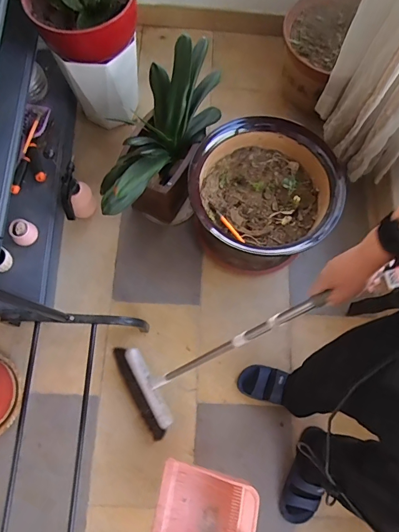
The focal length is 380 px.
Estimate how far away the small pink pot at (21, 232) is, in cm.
114.4
